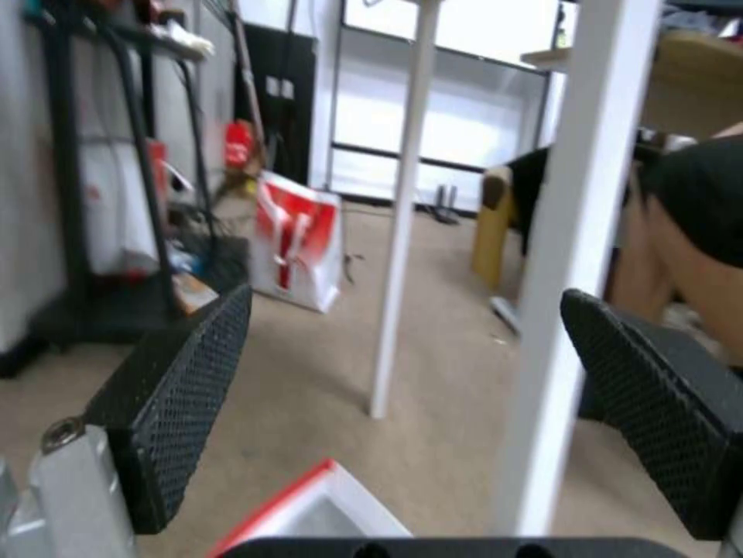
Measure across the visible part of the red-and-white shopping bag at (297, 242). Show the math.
Real size ≈ 30.3 cm
Opposite edges: (253, 237), (341, 248)
Size in pixels = √((341 - 253)² + (248 - 237)²) = 89 px
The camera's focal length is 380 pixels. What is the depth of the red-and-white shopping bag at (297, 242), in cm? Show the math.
Distance = focal length × real size / size in pixels = 380 × 30.3 / 89 = 129.4 cm
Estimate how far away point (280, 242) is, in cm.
125.8
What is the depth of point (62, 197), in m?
0.85
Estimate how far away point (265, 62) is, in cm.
255.5
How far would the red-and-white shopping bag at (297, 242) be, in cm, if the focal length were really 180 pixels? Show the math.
Distance = focal length × real size / size in pixels = 180 × 30.3 / 89 = 61.3 cm
